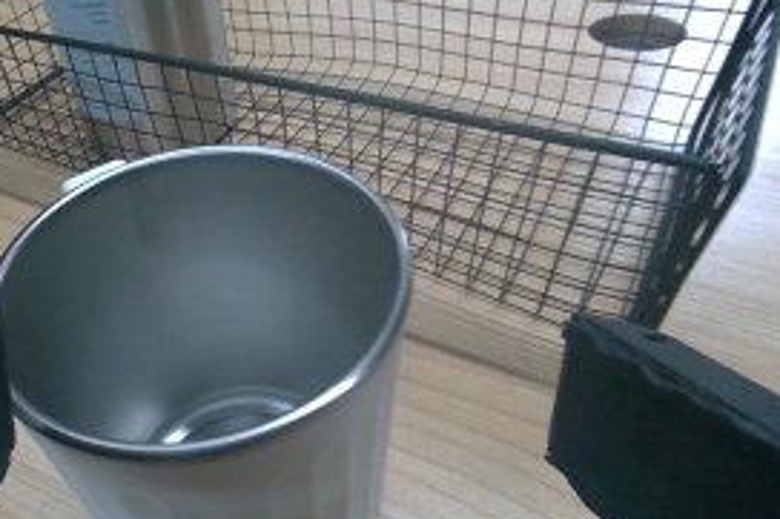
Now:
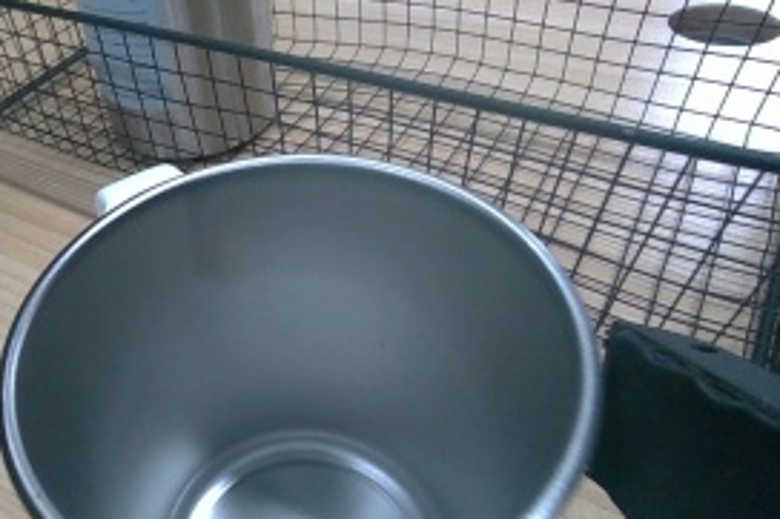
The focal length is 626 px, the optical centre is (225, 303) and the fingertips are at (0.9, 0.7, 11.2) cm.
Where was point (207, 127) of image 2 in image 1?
[169, 133]
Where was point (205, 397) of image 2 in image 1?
[153, 349]
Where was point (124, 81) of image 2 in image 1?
[93, 94]
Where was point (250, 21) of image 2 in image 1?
[207, 39]
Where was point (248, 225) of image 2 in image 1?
[178, 204]
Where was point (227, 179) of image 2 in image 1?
[161, 167]
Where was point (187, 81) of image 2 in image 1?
[148, 93]
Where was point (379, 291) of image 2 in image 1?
[288, 255]
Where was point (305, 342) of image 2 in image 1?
[233, 302]
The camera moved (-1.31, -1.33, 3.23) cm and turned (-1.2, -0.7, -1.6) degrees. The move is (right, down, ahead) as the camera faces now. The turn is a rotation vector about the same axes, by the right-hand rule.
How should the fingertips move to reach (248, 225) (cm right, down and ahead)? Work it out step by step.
Match in image 1: (178, 204)
Lens distortion: small
Without the rotation = (178, 204) rotated by (1.2, 0.7, 1.6) degrees = (189, 189)
Shift in x = 189 - 248 = -59 px
Pixels from centre = 189 - 225 = -36 px
Depth = (focal length * move right - pixels from centre * move ahead) / shift = (626 * (-1.31) - (-36) * 3.23) / (-59) = (-820.06 - (-116.28)) / (-59) = -703.78 / (-59) = 11.9 cm
Right of the camera = (x - centre x) * depth / focal length = (248 - 225) * 11.9 / 626 = 0.4 cm
Down from the camera = (y - centre y) * depth / focal length = (225 - 303) * 11.9 / 626 = -1.5 cm
From the fingertips = (right, down, depth) - fingertips = (0.4, -1.5, 11.9) - (0.9, 0.7, 11.2) = (-0.5, -2.2, 0.7) cm
If I closed now, would that point be between the fingertips? no
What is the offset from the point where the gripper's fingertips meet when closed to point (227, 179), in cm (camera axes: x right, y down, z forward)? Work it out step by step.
Match in image 1: (161, 167)
Lens distortion: small
Without the rotation = (161, 167) rotated by (1.2, 0.7, 1.6) degrees = (172, 152)
Shift in x = 172 - 227 = -55 px
Pixels from centre = 172 - 225 = -53 px
Depth = (focal length * move right - pixels from centre * move ahead) / shift = (626 * (-1.31) - (-53) * 3.23) / (-55) = (-820.06 - (-171.19)) / (-55) = -648.87 / (-55) = 11.8 cm
Right of the camera = (x - centre x) * depth / focal length = (227 - 225) * 11.8 / 626 = 0.0 cm
Down from the camera = (y - centre y) * depth / focal length = (179 - 303) * 11.8 / 626 = -2.3 cm
From the fingertips = (right, down, depth) - fingertips = (0.0, -2.3, 11.8) - (0.9, 0.7, 11.2) = (-0.9, -3.0, 0.6) cm
If I closed now, would that point be between the fingertips? no
